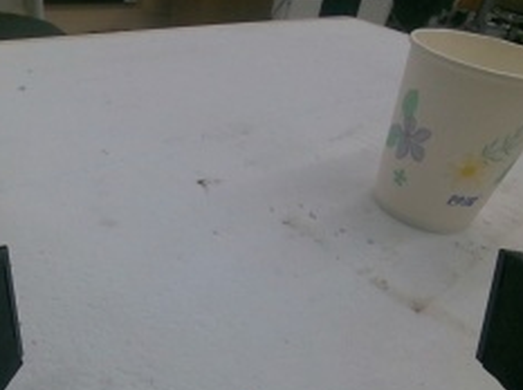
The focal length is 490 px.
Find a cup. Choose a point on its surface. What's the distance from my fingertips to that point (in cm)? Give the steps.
Where the fingertips would meet: pixel (249, 286), depth ≈ 11.2 cm
Cup: pixel (483, 86), depth ≈ 19.1 cm
Ahead = object depth - fingertip depth = 19.1 - 11.2 = 7.9 cm
Right of the fingertips ≈ 10.1 cm
Down from the fingertips ≈ -7.5 cm
Distance = √(ahead² + right² + down²) = √(7.9² + 10.1² + (-7.5)²) = 14.9 cm
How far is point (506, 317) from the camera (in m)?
0.089
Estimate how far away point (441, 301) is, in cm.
19.9
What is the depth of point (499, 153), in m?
0.210
